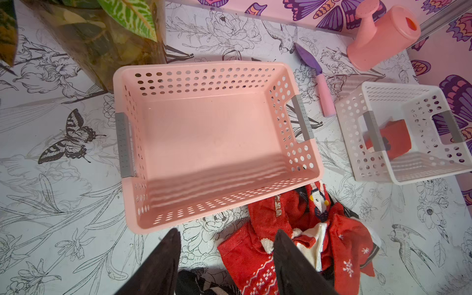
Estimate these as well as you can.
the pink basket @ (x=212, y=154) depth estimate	12.3 inches.
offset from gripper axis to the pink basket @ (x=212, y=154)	Left: 1.2 inches; down: 2.7 inches.
